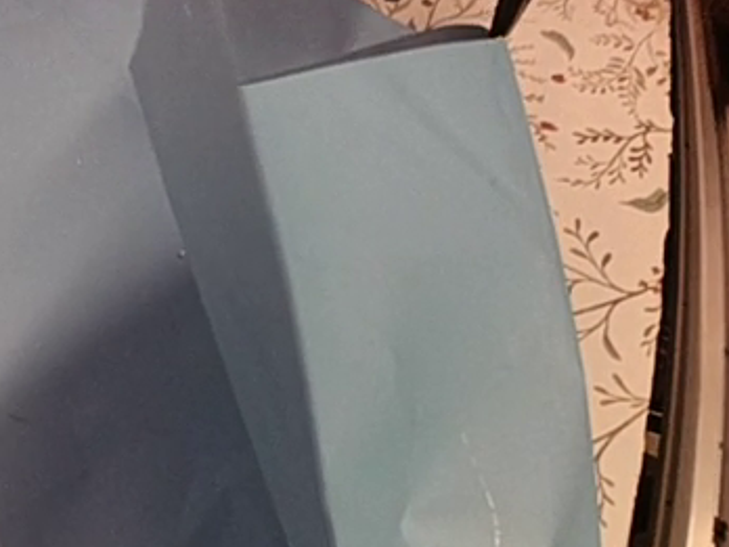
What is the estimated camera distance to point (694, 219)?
0.280 meters

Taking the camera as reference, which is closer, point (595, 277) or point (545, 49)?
point (595, 277)

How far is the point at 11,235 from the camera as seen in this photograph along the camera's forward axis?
22.5 cm

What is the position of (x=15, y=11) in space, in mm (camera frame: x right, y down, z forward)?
(-176, -138, 321)

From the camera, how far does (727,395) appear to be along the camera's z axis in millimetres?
225

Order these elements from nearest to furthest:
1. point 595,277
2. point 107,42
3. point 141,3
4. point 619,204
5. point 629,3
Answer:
1. point 595,277
2. point 619,204
3. point 107,42
4. point 141,3
5. point 629,3

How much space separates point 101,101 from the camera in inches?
10.89

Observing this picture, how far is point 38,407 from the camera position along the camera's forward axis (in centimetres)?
18.6

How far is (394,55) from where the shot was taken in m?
0.165

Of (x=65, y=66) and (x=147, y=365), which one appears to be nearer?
(x=147, y=365)

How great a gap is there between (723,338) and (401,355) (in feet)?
0.541

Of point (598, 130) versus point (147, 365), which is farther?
point (598, 130)

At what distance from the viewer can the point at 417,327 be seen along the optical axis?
138 mm

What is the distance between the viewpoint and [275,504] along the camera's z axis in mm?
177

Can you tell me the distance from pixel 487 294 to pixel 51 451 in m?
0.123

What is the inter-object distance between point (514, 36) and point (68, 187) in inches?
9.14

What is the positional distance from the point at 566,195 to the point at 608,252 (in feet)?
0.100

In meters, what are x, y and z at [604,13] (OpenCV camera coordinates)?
(0.141, -0.156, 0.391)

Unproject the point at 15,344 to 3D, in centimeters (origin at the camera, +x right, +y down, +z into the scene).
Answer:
(-10.5, 2.0, 19.8)

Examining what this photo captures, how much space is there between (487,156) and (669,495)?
0.117 m

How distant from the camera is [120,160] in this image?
25.4 cm

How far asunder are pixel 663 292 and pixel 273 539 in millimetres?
169

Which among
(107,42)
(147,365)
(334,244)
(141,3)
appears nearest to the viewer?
(334,244)
